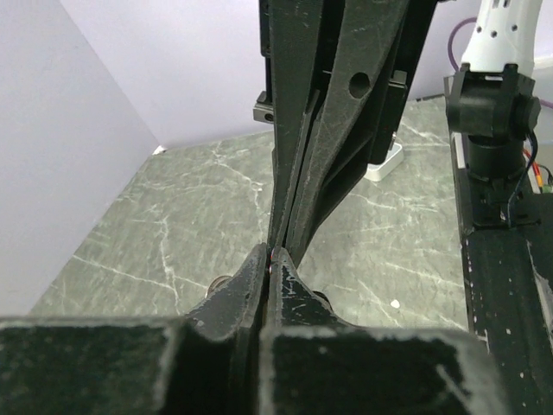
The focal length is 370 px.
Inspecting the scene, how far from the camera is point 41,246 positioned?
702 millimetres

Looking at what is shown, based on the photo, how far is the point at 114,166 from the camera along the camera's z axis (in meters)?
0.867

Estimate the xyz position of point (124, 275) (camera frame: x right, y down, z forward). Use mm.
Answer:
(-257, 115, 638)

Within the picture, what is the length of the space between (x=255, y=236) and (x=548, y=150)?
0.422 m

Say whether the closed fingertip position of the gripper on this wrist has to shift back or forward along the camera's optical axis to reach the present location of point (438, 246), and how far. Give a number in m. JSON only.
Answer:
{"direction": "forward", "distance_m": 0.292}

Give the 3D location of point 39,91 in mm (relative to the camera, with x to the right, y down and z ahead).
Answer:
(-453, -222, 722)

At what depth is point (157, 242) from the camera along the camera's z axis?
2.196 feet

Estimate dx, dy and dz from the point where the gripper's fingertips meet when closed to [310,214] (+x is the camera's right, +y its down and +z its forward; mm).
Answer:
(15, -15, 4)

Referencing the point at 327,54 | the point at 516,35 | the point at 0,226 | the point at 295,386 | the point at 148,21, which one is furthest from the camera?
the point at 148,21

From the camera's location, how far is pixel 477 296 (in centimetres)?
37.7

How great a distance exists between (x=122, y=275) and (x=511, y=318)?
1.864 feet

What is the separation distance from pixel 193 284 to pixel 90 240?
0.329 metres

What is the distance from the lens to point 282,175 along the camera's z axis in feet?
0.502

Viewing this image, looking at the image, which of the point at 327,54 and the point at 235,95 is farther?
the point at 235,95

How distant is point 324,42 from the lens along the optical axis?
144 millimetres

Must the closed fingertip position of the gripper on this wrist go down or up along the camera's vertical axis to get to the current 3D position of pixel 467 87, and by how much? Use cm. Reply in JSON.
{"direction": "up", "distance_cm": 14.7}

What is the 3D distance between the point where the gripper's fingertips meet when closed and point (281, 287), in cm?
5.1

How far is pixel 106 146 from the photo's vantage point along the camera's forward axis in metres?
0.852

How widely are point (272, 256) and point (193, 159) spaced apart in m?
0.752

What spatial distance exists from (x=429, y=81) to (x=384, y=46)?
649 millimetres

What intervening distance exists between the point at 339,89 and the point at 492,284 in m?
0.336

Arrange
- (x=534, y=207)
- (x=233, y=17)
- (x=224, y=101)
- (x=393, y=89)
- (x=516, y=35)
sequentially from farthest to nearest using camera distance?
(x=224, y=101) → (x=233, y=17) → (x=534, y=207) → (x=516, y=35) → (x=393, y=89)

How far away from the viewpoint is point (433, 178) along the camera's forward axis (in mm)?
523

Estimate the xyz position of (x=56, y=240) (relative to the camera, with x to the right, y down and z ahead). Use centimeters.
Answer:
(-42.5, 6.4, 73.0)

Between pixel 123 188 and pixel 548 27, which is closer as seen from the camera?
pixel 548 27

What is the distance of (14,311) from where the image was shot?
0.655 metres
